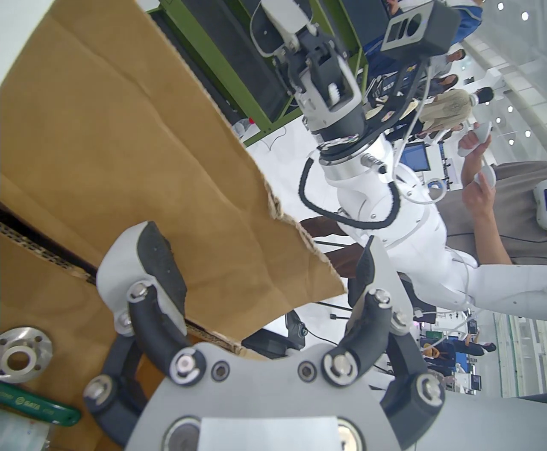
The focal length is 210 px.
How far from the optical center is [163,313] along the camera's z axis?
2.97 inches

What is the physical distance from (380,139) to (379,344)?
21.0cm

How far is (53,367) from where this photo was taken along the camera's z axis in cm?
19.8

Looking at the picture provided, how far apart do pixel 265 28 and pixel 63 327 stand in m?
0.369

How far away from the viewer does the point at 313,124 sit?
0.213 meters

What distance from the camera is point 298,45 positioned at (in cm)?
16.2

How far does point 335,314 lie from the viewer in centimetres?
181.3

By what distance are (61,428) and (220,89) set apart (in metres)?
1.311

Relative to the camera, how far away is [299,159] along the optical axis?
5.846ft

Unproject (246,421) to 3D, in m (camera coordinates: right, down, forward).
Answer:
(-0.004, 0.048, 0.048)

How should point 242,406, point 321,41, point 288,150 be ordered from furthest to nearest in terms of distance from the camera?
point 288,150, point 321,41, point 242,406

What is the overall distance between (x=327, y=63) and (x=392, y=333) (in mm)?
195

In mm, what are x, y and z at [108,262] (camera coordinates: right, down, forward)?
(-64, 14, 80)

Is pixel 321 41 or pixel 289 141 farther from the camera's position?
pixel 289 141

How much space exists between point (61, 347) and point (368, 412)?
0.307 meters

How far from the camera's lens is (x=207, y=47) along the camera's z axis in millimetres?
624

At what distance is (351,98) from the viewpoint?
0.179 metres

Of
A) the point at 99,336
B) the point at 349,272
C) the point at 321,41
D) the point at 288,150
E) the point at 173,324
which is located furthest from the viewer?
the point at 288,150

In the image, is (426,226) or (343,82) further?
(426,226)

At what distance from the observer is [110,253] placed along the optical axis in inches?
3.27

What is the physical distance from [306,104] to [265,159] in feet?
4.289

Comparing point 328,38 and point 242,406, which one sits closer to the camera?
point 242,406

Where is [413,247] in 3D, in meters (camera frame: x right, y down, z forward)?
(0.198, 0.025, 0.265)
